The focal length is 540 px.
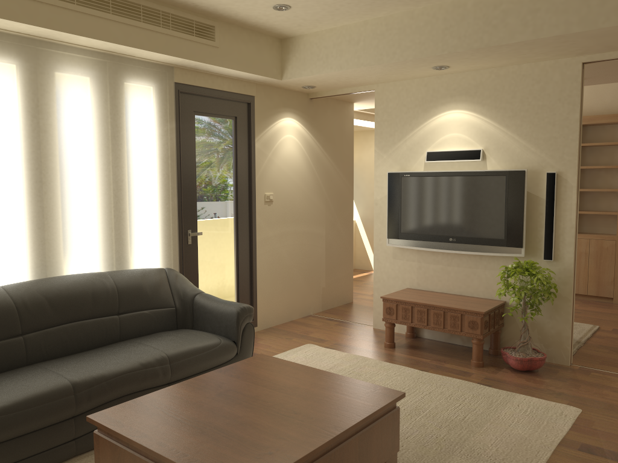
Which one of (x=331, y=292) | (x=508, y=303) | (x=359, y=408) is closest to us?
(x=359, y=408)

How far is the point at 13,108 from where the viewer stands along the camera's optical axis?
3670 millimetres

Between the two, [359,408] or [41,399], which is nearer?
[359,408]

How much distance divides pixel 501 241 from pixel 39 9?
401 cm

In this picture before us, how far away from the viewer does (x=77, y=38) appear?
3777mm

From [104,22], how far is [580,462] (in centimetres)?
420

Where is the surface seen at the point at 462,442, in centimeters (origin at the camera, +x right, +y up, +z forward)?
(93, -128, 325)

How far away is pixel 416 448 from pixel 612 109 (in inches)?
233

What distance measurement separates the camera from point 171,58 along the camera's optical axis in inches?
173

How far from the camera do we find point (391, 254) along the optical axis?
5612mm

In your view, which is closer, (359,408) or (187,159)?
(359,408)

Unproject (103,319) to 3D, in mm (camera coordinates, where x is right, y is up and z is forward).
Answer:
(-1461, -629, 3806)

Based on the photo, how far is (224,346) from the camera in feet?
12.9

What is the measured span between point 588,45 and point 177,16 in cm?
321

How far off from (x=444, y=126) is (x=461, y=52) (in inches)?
39.4

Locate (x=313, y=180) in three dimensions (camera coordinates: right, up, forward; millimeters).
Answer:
(53, 603, 6323)

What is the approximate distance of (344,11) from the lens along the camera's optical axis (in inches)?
175

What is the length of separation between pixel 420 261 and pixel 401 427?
2247 mm

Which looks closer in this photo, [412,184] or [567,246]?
[567,246]

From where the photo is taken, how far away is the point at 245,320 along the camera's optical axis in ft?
13.4

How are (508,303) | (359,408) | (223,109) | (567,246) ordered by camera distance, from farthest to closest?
1. (223,109)
2. (508,303)
3. (567,246)
4. (359,408)

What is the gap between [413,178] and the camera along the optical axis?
5267 mm

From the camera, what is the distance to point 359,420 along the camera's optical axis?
2473 millimetres
